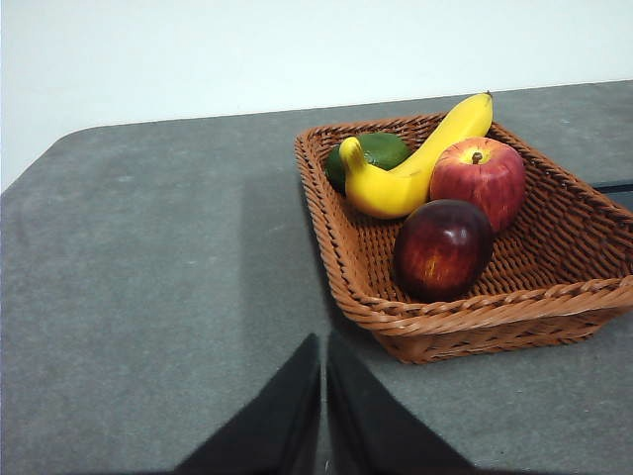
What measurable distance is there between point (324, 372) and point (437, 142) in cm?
23.1

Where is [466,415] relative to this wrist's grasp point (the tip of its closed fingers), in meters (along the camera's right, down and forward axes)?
(0.074, 0.063, 0.113)

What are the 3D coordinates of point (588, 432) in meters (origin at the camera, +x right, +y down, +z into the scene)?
(0.133, 0.098, 0.225)

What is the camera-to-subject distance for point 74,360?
0.280 meters

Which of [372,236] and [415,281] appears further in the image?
[372,236]

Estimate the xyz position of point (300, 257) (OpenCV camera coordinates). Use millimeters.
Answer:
(-19, 16, 363)

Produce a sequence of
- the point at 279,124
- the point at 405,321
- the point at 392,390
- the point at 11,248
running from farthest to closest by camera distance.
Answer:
the point at 279,124 > the point at 11,248 > the point at 392,390 > the point at 405,321

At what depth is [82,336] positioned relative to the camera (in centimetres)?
29.7

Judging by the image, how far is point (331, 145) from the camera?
44.1cm

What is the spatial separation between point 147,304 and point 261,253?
0.095 meters

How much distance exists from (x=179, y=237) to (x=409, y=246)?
0.215m

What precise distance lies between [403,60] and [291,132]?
0.219 meters

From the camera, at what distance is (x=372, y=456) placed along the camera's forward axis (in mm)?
69

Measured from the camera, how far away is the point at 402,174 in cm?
36.6

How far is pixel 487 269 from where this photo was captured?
1.068ft

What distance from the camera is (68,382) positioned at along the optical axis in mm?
266

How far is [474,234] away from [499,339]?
0.062 meters

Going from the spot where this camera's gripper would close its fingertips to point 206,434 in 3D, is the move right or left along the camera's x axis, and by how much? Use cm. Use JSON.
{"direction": "left", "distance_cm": 6.2}

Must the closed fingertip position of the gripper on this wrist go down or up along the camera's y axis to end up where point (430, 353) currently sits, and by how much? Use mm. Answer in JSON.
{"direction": "down", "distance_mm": 35}

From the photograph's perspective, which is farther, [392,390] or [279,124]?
[279,124]

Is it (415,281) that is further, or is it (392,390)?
(415,281)

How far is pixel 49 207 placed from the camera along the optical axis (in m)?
0.455

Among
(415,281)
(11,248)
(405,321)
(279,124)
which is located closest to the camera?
(405,321)

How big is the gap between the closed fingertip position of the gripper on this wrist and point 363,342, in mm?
164

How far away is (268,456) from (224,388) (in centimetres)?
20.0

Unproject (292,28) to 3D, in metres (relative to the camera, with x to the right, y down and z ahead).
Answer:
(-0.045, -0.297, 0.638)

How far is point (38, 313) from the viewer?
32.0 centimetres
